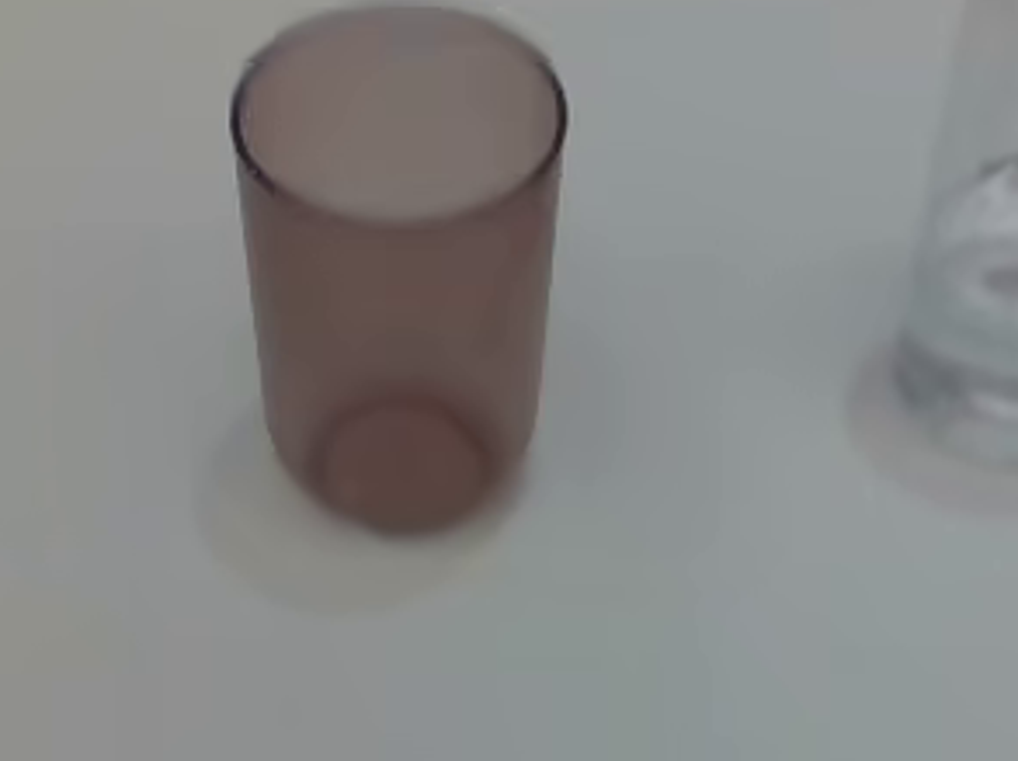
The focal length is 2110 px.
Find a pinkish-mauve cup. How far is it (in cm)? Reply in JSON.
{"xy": [401, 255], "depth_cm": 40.8}
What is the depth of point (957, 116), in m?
0.456
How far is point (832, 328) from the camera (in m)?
0.518
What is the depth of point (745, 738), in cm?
43.6
